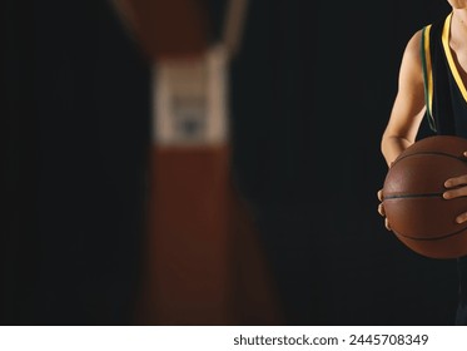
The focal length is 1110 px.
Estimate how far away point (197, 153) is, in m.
2.696
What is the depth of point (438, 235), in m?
2.138
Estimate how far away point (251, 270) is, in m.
3.114
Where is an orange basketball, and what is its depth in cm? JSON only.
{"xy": [428, 201], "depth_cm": 212.2}
